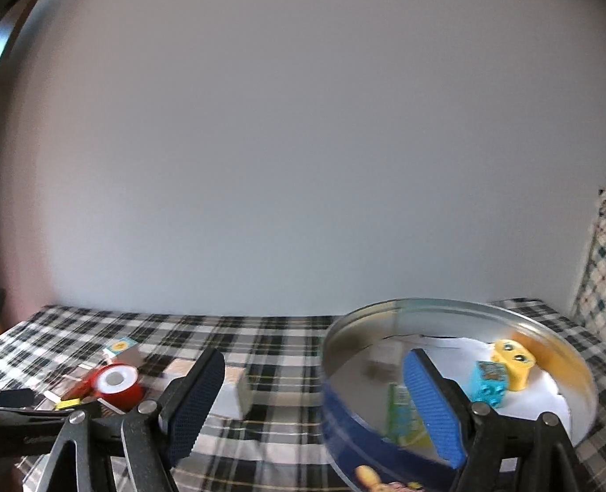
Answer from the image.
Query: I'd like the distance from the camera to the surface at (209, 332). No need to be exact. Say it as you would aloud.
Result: Thirty-seven centimetres
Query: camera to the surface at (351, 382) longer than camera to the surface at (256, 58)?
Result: No
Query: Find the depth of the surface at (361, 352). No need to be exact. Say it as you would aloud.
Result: Twenty-nine centimetres
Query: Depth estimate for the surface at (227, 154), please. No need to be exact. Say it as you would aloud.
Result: Thirty-nine centimetres
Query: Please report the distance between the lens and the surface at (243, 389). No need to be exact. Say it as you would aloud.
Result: Twenty-one centimetres
